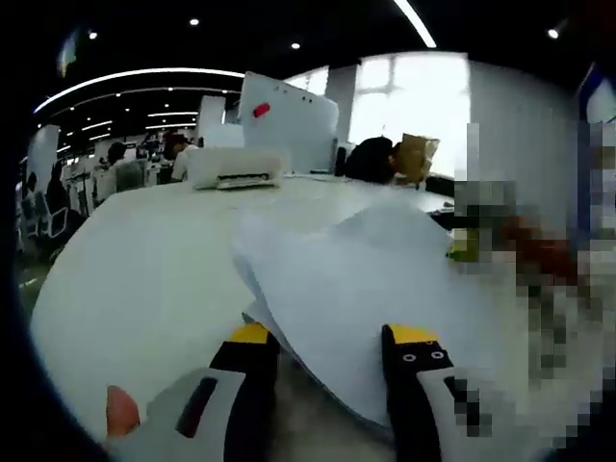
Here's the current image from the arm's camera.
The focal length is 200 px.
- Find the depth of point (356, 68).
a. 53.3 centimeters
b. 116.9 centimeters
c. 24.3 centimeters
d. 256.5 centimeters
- d
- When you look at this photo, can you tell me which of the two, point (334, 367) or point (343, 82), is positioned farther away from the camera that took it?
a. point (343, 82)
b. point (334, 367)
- a
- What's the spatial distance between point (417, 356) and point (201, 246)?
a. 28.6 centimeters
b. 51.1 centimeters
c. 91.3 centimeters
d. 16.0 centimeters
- a
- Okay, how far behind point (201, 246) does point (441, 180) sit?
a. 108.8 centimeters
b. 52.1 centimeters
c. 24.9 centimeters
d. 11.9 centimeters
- a
